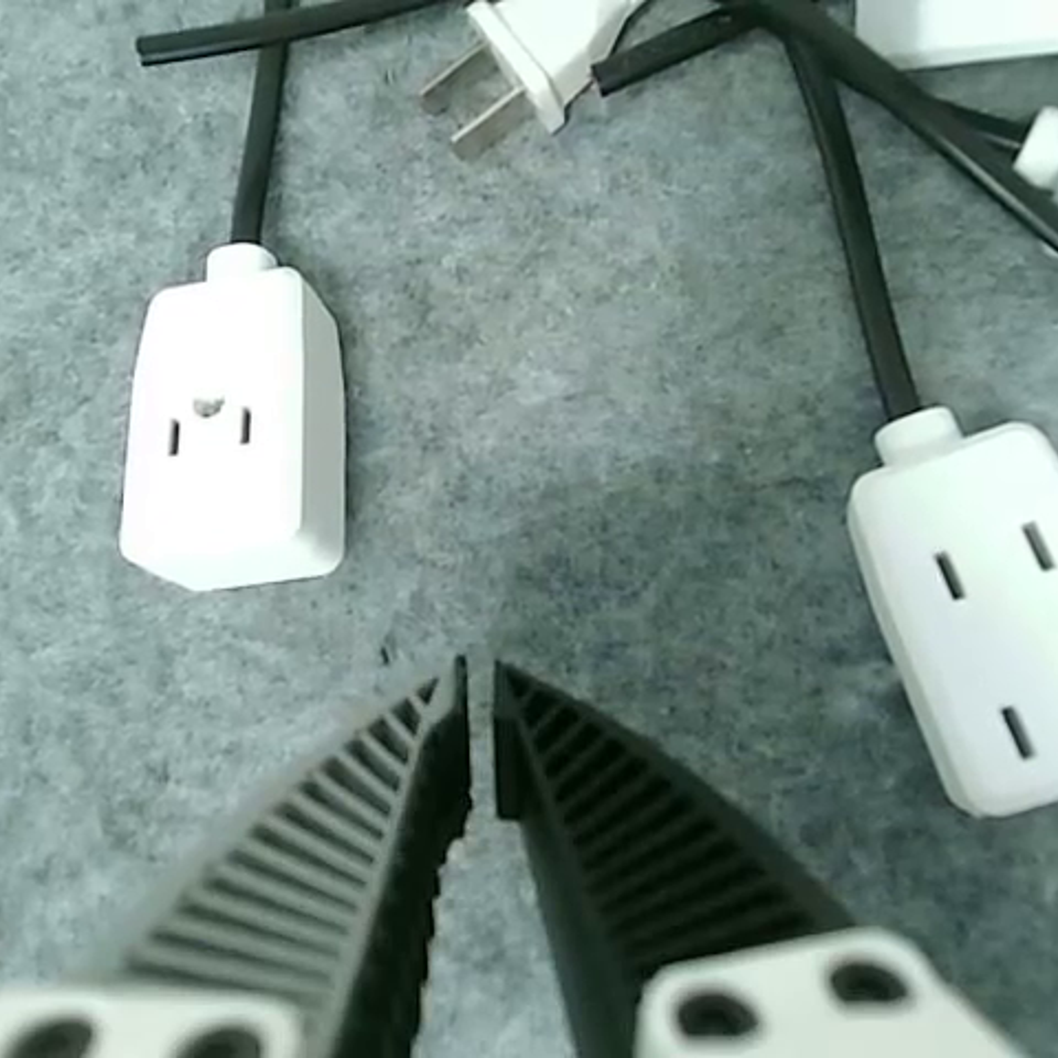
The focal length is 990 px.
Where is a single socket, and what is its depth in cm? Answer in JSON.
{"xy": [232, 430], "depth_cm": 15.3}
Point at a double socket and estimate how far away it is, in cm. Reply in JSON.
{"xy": [1012, 607], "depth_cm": 13.0}
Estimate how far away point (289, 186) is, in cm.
18.4
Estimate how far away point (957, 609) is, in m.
0.132
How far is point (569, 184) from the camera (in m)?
0.174
